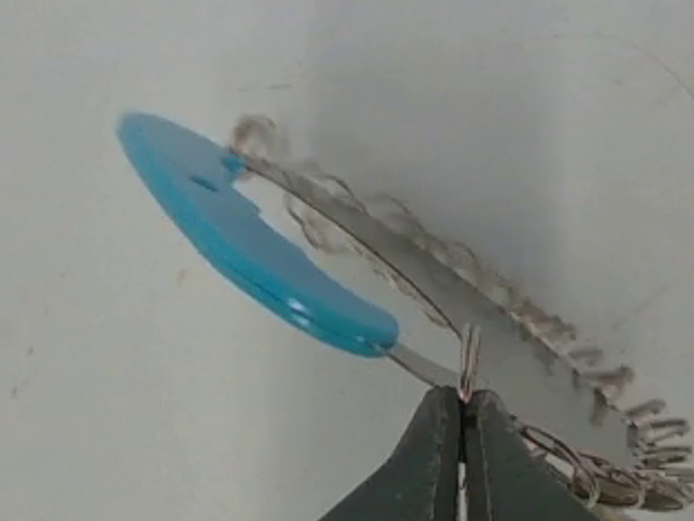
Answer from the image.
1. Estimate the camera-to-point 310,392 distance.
30.0 centimetres.
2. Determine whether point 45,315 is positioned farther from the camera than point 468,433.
yes
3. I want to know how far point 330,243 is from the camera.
I'd estimate 30.2 centimetres.
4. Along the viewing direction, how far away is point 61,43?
Depth: 36.3 centimetres.
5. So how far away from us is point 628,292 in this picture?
I'd estimate 27.3 centimetres.
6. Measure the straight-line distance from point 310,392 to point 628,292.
I'd say 11.2 centimetres.
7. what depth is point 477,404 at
Point 477,404 sits about 13.3 centimetres away.
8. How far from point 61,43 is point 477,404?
approx 28.6 centimetres
